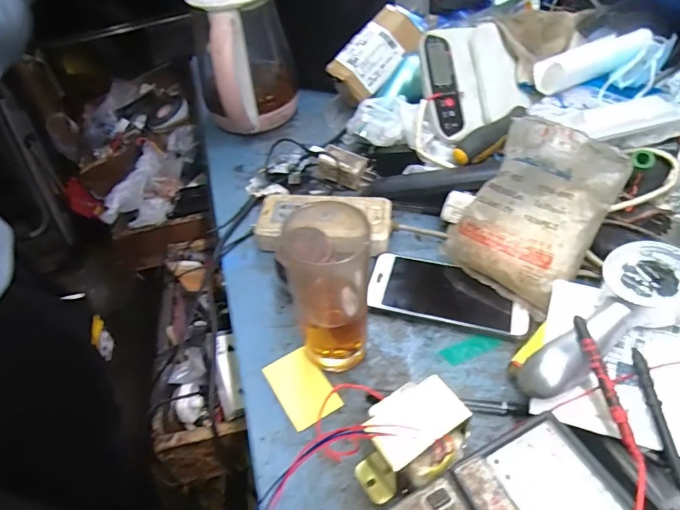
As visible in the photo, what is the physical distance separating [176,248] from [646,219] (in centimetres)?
57.9

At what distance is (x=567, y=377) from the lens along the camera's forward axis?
0.346 meters

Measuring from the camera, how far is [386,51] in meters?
0.665

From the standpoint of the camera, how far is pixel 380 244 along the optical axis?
491 millimetres

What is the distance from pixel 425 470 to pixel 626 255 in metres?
0.232

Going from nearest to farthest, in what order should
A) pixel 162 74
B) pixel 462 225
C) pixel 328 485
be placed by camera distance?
pixel 328 485
pixel 462 225
pixel 162 74

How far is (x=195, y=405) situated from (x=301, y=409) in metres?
0.186

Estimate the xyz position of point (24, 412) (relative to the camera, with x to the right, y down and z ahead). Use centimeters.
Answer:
(-37.7, 18.8, 53.3)

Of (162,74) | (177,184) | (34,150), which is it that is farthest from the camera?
(34,150)

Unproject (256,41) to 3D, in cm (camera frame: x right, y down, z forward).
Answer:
(-12.2, -31.1, 65.8)

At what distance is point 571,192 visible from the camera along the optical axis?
419 mm

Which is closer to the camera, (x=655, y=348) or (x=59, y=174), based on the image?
(x=655, y=348)

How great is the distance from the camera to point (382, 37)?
2.174 ft

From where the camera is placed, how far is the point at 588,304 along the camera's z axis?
39.1cm

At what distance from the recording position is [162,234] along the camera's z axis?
74.4cm

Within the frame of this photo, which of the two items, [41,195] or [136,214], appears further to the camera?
[41,195]

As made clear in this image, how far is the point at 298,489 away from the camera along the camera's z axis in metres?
0.346

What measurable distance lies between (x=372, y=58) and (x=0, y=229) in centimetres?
51.3

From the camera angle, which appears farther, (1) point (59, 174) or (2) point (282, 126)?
(1) point (59, 174)

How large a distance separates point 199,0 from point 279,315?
451 millimetres

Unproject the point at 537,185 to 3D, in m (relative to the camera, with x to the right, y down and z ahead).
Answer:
(0.183, -0.065, 0.433)

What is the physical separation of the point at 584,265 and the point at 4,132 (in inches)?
63.48

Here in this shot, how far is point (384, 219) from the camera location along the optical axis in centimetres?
50.6
